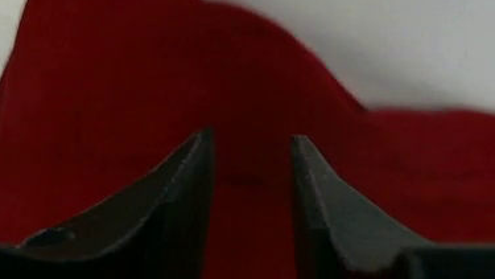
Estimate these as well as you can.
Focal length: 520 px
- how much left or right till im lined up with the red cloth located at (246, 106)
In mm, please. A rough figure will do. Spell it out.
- Left five millimetres
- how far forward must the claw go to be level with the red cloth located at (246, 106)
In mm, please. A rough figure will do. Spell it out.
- Forty-two millimetres
